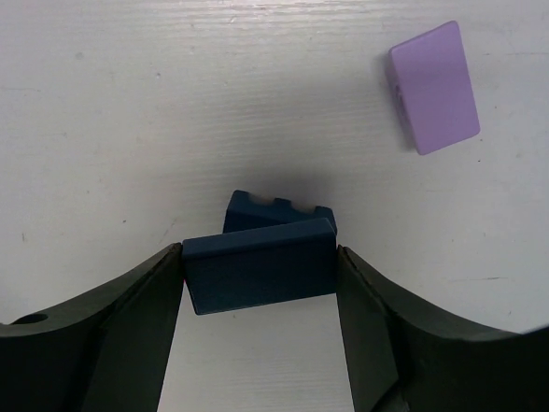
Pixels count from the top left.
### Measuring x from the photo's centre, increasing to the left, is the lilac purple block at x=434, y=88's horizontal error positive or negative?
negative

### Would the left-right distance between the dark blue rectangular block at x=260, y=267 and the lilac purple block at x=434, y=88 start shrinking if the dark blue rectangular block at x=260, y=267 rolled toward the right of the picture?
yes

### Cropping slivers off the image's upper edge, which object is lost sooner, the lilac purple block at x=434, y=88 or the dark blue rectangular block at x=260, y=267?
the lilac purple block

